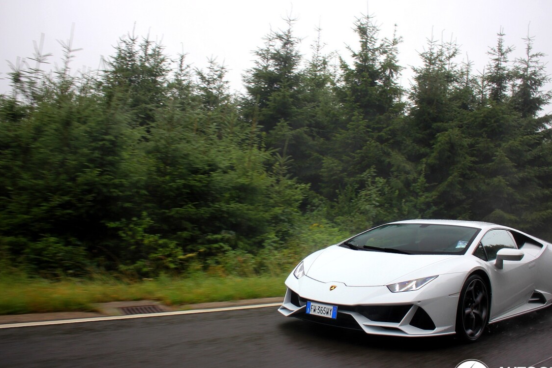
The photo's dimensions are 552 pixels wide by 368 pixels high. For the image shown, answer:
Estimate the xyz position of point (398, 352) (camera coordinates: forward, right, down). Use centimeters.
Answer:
(455, 118, 163)

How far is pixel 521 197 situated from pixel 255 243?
13486mm

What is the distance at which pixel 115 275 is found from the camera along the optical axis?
29.0 ft

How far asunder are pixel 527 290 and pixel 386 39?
17.5 meters

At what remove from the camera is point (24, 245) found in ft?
28.1

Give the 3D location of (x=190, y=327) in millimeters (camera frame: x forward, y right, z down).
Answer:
(5229, -941, 1579)

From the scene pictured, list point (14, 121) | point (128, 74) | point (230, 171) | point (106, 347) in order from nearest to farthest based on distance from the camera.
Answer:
1. point (106, 347)
2. point (14, 121)
3. point (230, 171)
4. point (128, 74)

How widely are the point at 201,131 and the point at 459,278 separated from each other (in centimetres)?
801

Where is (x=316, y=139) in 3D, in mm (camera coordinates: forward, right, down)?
(21487, 1809, -1983)

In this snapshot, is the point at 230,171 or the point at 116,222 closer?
the point at 116,222

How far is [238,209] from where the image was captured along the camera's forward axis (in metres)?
11.3

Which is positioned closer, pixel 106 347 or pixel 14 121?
pixel 106 347

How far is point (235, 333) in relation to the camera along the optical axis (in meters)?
5.06

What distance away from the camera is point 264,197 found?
1236 cm

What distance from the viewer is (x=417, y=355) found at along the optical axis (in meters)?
4.49

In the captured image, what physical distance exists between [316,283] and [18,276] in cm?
483

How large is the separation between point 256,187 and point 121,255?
3.67 meters

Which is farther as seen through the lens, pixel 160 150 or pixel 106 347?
pixel 160 150

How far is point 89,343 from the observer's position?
447 cm

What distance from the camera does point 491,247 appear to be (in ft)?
19.3

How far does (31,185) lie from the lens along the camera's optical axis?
875 centimetres

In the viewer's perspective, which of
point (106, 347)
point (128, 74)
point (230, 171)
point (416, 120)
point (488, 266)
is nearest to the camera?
point (106, 347)

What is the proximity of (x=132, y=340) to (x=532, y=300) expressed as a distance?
5118 mm
